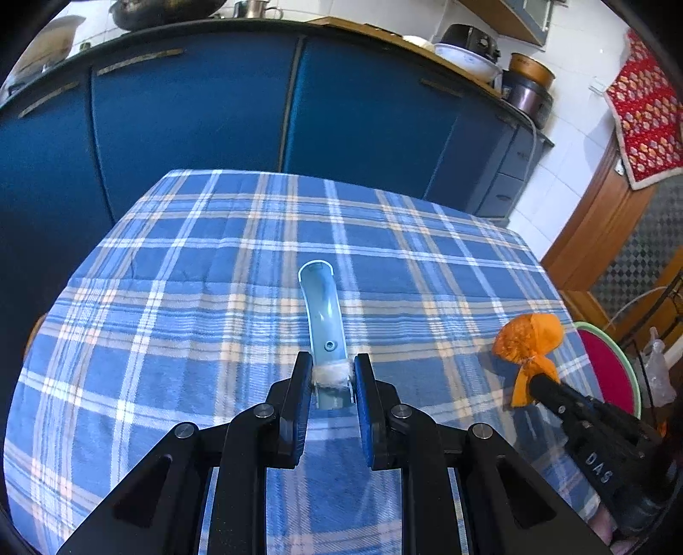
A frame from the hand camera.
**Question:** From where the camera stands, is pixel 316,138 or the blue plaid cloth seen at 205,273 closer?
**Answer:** blue plaid cloth seen at 205,273

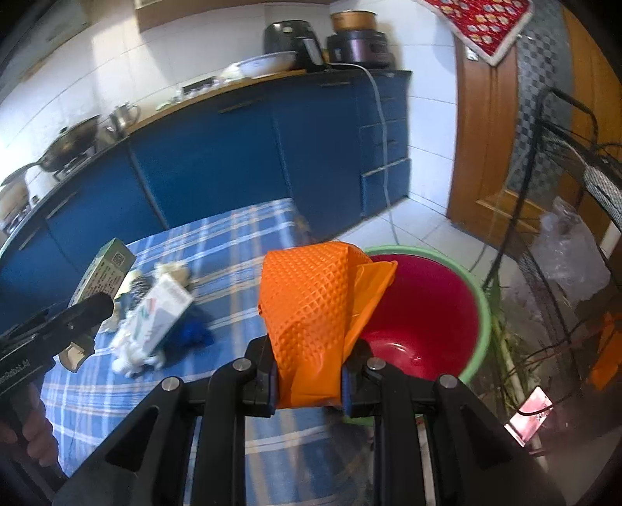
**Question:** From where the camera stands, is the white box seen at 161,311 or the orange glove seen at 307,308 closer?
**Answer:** orange glove

